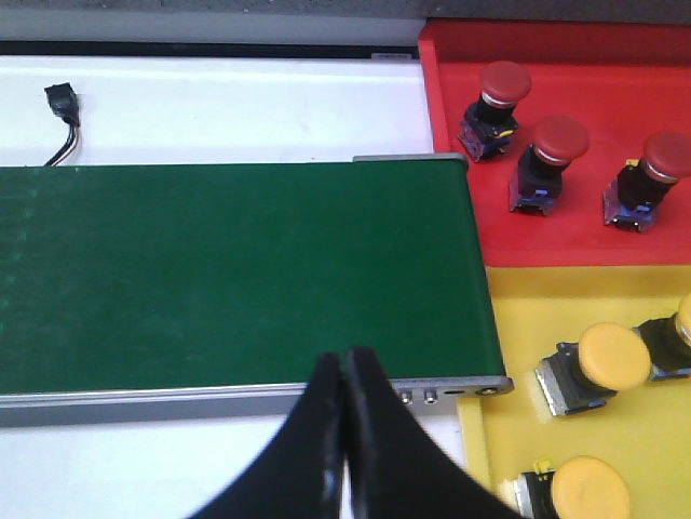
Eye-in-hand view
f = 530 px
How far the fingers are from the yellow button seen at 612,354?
9.0 in

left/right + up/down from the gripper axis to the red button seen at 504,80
4.5 in right, then 1.9 in up

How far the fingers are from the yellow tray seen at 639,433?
12.1 in

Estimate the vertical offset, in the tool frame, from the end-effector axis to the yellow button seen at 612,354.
3.4 in down

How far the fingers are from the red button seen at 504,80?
13.1 in

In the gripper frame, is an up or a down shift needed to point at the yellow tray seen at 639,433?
down

